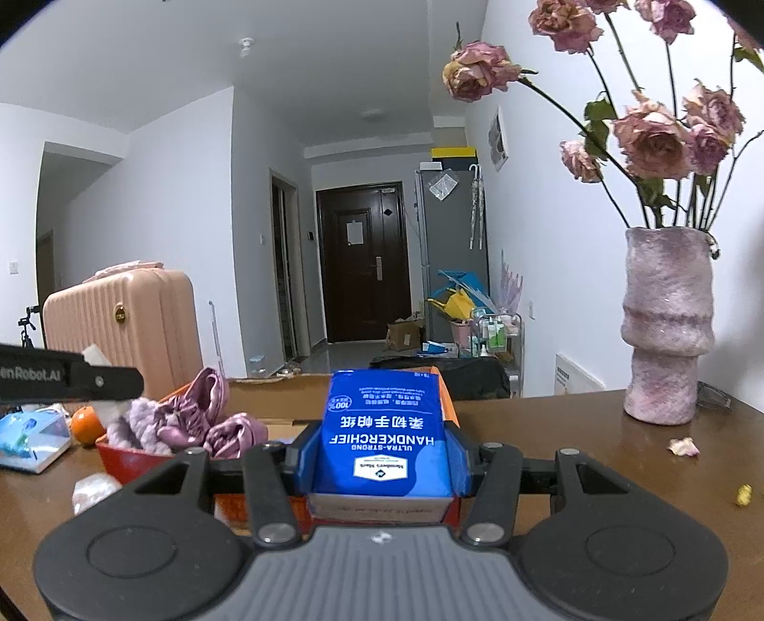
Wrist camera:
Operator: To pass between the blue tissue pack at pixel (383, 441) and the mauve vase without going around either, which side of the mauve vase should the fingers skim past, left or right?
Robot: left
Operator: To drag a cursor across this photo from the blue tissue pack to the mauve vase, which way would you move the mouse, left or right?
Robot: right
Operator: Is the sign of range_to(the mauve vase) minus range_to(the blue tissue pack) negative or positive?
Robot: positive
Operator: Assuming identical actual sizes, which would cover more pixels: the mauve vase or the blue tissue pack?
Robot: the blue tissue pack
